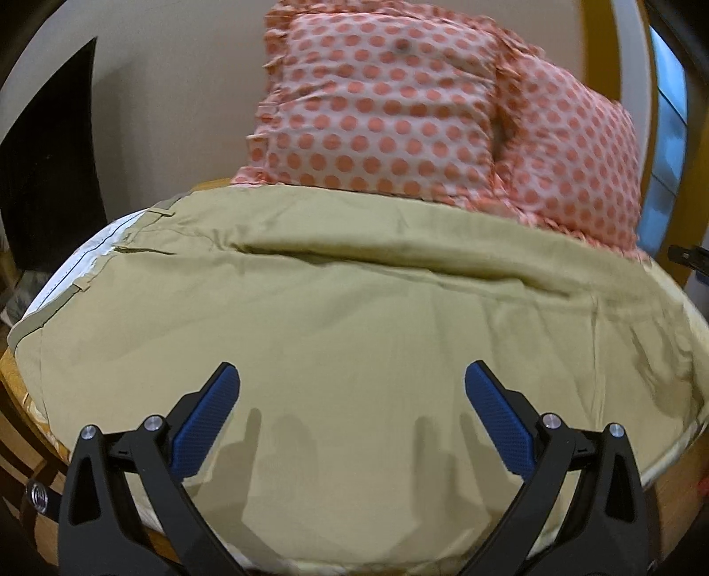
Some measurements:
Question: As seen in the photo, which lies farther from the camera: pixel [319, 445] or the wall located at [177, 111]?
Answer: My answer is the wall located at [177, 111].

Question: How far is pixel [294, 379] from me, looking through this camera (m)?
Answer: Approximately 0.142 m.

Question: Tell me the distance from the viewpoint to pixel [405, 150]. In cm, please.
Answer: I'd say 38.9 cm.

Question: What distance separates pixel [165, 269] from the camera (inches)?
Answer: Its depth is about 8.3 in.

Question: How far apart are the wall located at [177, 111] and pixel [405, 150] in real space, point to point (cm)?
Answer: Looks like 56.4 cm.

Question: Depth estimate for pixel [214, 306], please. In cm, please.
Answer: I'd estimate 18.4 cm.

